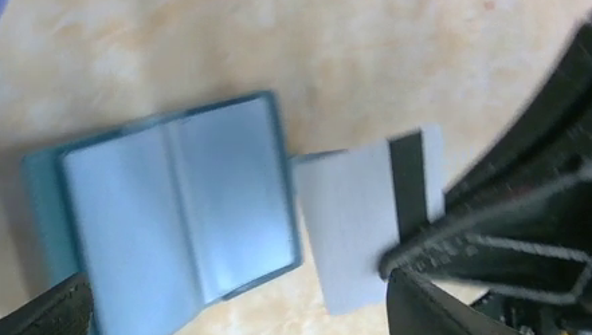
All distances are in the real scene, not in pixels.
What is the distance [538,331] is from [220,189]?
0.38m

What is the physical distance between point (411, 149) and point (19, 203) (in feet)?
0.52

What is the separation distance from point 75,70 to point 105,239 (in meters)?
0.08

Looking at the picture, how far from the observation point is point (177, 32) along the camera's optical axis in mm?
284

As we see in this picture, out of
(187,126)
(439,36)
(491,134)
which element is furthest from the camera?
(491,134)

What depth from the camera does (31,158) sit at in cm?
20.5

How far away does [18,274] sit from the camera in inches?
9.19

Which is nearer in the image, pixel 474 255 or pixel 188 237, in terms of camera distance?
pixel 474 255

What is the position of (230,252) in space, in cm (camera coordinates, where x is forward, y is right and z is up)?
(29.7, -3.5, -4.4)

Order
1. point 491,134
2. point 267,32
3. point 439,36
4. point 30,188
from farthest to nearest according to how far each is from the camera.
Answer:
point 491,134 → point 439,36 → point 267,32 → point 30,188

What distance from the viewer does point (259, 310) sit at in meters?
0.33

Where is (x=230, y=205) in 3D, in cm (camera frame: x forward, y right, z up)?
(29.3, -3.4, -2.0)

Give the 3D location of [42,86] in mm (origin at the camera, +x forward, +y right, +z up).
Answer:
(240, -108, 35)

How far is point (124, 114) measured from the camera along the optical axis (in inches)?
10.48

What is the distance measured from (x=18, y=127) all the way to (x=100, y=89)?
4.1cm

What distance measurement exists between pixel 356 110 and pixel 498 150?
0.15 m

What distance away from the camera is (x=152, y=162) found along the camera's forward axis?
0.26 meters

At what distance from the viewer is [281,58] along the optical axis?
13.05 inches

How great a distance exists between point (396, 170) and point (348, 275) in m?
0.05

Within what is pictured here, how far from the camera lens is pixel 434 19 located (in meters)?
0.43

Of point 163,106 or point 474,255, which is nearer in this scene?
point 474,255

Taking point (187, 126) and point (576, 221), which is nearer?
point (576, 221)

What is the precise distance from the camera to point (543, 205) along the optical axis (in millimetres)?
231
